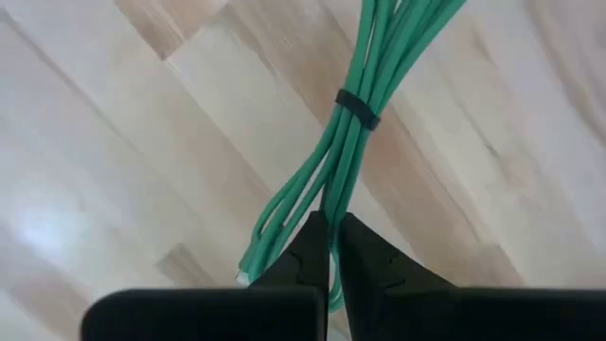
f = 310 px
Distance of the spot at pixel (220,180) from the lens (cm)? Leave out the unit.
17.8
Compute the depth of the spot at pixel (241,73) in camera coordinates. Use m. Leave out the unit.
0.160
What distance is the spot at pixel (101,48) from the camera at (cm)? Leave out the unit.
15.7
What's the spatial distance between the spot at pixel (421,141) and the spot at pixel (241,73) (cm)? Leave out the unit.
10.3
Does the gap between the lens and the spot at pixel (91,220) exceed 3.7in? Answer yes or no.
Yes
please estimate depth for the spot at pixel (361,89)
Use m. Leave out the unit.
0.095
